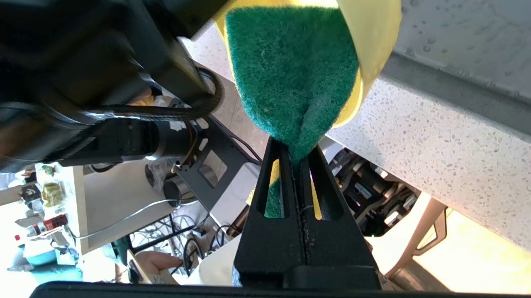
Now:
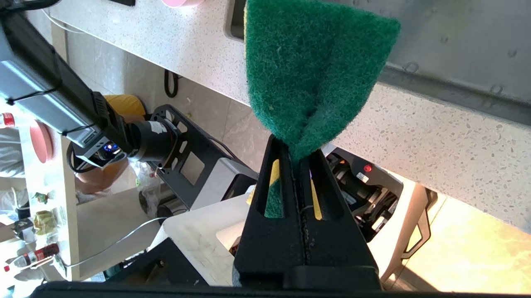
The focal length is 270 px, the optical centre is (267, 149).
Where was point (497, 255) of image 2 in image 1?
[510, 257]
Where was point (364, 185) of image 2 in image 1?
[381, 179]
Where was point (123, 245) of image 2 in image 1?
[131, 221]
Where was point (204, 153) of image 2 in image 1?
[226, 154]
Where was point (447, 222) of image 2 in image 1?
[461, 220]
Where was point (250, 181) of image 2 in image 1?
hidden
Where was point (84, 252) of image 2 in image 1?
[92, 226]
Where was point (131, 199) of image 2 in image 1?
[138, 172]
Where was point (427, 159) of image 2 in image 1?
[503, 204]
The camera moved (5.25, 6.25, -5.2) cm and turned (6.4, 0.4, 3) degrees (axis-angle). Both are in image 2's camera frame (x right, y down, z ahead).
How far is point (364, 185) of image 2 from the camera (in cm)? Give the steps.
Match in image 1: (381, 179)
Lens distortion: small
Corrected for the turn = (381, 179) rotated by (-6.4, -0.4, -3) degrees = (383, 204)
Disparity in x = 383 - 364 = 19 px
Pixels from centre = 383 - 267 = 116 px
Depth = (focal length * move right - pixels from centre * move ahead) / disparity = (270 * 5.25 - 116 * (-5.2)) / 19 = (1417.5 - (-603.2)) / 19 = 2020.7 / 19 = 106.4 cm
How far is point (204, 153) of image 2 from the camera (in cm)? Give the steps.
Match in image 1: (226, 154)
Lens distortion: small
Corrected for the turn = (226, 154) rotated by (-6.4, -0.4, -3) degrees = (225, 187)
Disparity in y = 187 - 153 = 34 px
Pixels from centre = 187 - 149 = 38 px
Depth = (focal length * move down - pixels from centre * move ahead) / disparity = (270 * 6.25 - 38 * (-5.2)) / 34 = (1687.5 - (-197.6)) / 34 = 1885.1 / 34 = 55.4 cm
